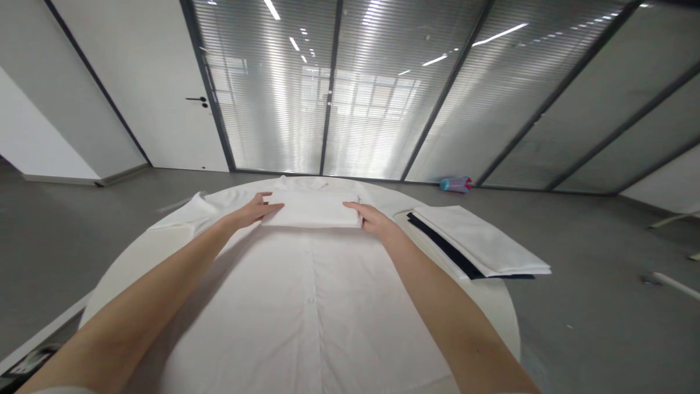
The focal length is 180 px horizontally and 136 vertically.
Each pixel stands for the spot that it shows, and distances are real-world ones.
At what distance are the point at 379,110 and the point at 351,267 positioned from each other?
23.568ft

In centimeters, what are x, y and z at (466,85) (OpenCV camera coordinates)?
(147.7, -188.8, 249.9)

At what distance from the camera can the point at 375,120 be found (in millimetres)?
6307

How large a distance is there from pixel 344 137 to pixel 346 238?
624.6 centimetres

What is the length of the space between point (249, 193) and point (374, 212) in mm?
432

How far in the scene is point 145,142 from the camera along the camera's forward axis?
1.822 metres

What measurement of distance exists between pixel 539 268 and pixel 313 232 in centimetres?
45.3

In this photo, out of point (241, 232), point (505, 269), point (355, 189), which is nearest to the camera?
point (505, 269)

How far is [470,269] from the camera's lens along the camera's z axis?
1.251 feet

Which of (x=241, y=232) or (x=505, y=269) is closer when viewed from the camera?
(x=505, y=269)

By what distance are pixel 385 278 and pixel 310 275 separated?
0.145 metres

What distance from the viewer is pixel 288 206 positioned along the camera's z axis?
43.6cm

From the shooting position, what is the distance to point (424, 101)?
15.590ft

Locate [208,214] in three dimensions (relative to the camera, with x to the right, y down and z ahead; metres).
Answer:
(-0.391, 0.064, 0.475)

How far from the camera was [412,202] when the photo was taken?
26.23 inches

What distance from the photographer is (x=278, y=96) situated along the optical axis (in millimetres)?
3060

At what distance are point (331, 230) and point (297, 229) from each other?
0.089m

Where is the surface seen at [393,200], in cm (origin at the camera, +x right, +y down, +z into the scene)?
(14.5, 1.8, 65.2)

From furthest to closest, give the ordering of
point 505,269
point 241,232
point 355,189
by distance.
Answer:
point 355,189 → point 241,232 → point 505,269

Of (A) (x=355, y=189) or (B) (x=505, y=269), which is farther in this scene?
(A) (x=355, y=189)

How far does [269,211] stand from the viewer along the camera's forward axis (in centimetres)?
41.2

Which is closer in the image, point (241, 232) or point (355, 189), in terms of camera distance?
point (241, 232)

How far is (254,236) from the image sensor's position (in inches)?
16.45
